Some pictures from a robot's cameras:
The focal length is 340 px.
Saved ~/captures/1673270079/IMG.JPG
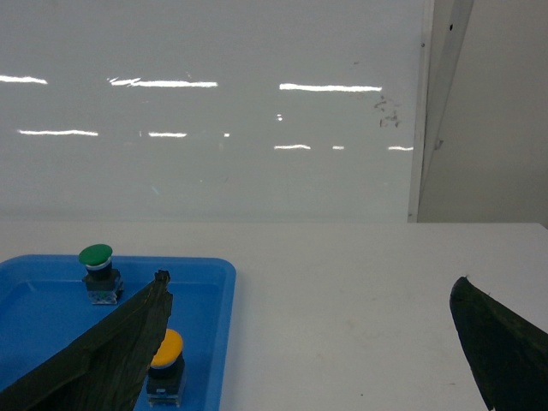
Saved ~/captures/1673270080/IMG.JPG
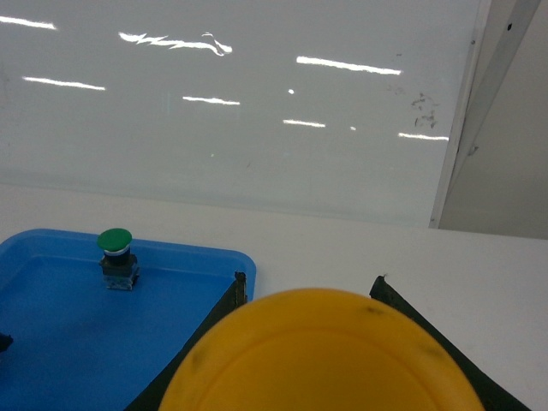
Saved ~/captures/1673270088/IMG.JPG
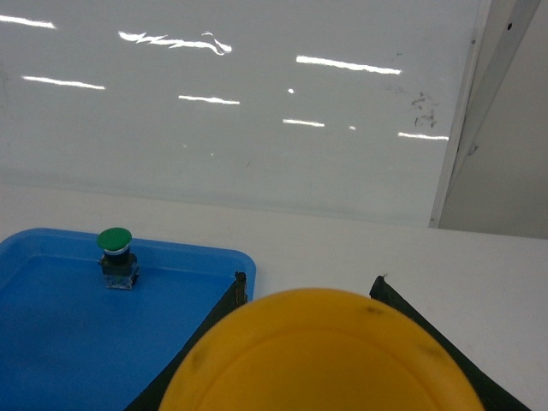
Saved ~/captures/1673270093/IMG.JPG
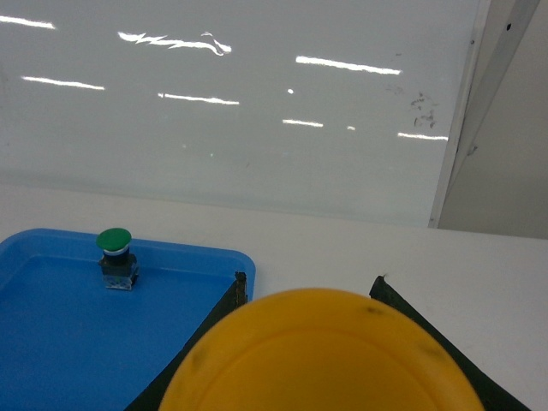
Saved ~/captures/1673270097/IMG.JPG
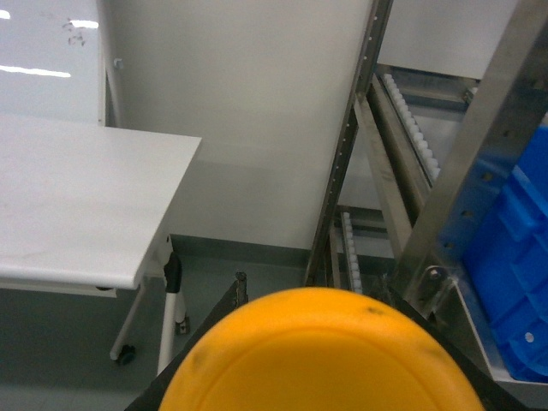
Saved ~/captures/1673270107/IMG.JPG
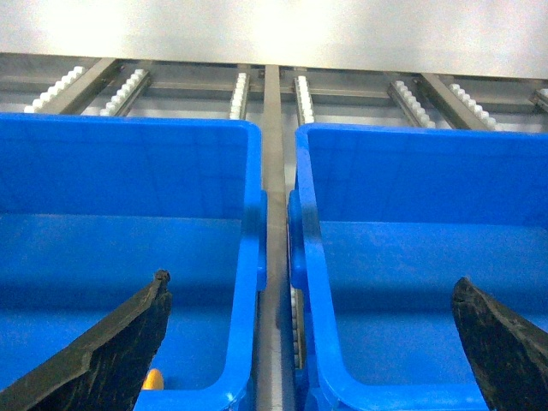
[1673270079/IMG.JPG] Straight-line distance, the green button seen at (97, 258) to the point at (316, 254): 32.1 centimetres.
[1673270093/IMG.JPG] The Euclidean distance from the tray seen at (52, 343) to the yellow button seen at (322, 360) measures 40.5 centimetres.
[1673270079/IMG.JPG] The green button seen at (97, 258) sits 41.2 centimetres from the camera.
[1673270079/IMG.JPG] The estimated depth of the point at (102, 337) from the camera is 7.3 centimetres.
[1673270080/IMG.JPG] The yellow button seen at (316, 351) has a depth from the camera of 6.9 centimetres.
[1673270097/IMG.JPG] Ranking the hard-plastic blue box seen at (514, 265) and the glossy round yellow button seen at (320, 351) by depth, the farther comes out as the hard-plastic blue box.
